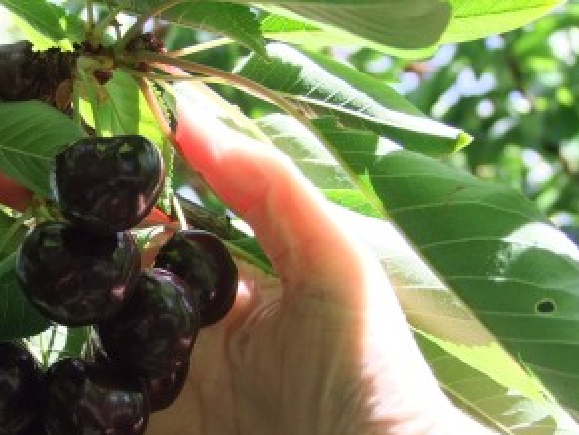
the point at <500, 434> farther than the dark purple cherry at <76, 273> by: 101 mm
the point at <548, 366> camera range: 407 mm
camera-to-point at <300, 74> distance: 455 mm
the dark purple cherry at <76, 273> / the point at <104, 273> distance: 9 mm
